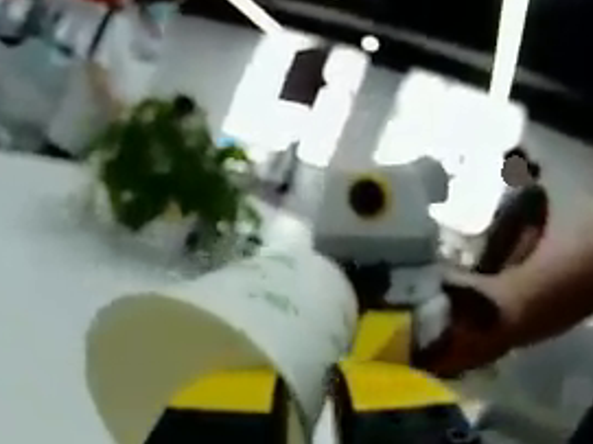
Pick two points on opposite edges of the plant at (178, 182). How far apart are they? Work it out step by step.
Real size ≈ 32.6 cm
Opposite edges: (147, 102), (204, 248)
Apparent size = √((204 - 147)² + (248 - 102)²) = 157 px
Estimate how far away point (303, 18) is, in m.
5.720
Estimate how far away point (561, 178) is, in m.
4.959
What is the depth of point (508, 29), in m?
3.464
